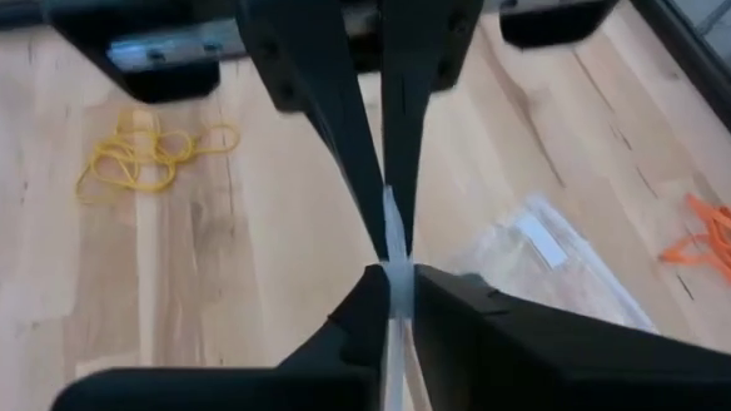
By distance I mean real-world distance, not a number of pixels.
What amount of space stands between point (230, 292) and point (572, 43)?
0.860ft

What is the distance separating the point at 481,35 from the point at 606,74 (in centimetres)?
13.0

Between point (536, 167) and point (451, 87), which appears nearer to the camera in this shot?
point (451, 87)

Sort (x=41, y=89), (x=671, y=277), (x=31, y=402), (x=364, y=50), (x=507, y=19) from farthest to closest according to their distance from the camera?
(x=41, y=89)
(x=671, y=277)
(x=31, y=402)
(x=507, y=19)
(x=364, y=50)

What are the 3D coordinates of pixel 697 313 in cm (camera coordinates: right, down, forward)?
(25.2, 8.2, 31.1)

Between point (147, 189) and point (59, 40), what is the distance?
208 millimetres

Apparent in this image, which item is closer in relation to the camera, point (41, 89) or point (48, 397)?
point (48, 397)

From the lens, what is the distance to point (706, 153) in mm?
376

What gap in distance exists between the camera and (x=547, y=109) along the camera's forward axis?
0.39m

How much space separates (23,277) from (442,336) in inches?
13.83

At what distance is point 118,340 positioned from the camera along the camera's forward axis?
0.28m

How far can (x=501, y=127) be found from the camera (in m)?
0.38

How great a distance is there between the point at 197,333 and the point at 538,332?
280 millimetres

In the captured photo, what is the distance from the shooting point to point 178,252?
0.31 metres

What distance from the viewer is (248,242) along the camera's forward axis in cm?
31.7

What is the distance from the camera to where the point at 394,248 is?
0.11m

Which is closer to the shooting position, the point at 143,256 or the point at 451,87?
the point at 451,87

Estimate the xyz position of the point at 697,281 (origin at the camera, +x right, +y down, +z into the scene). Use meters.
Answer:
(0.261, 0.060, 0.322)

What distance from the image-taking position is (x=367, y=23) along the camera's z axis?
13.3 centimetres

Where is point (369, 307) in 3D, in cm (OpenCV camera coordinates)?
(0.1, 2.0, 7.8)

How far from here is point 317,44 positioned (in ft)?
0.37

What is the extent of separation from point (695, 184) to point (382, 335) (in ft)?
1.35

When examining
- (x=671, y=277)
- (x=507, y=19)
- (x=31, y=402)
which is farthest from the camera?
(x=671, y=277)
